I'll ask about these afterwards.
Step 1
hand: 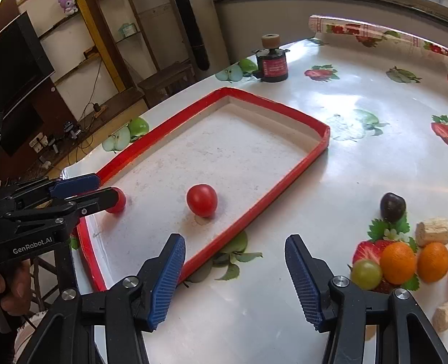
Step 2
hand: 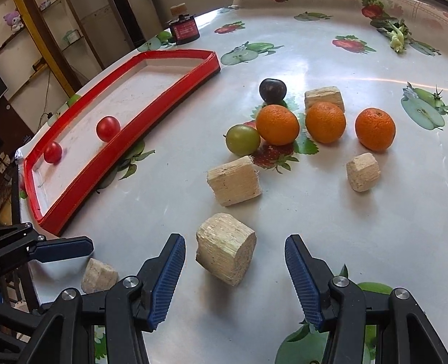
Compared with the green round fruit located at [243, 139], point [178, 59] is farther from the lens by 14.7cm.
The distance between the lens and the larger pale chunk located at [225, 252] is 11.0cm.
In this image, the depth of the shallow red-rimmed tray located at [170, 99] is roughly 23.7cm.
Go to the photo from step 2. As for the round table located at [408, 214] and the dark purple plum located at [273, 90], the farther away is the dark purple plum.
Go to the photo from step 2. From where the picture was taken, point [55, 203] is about 17.1cm away.
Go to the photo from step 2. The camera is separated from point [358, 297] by 6.3cm.
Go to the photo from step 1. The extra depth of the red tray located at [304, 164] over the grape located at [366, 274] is 7.7cm.
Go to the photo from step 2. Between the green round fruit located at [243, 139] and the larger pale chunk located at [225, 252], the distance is 9.4cm.
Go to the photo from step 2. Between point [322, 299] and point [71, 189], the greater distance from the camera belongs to point [71, 189].
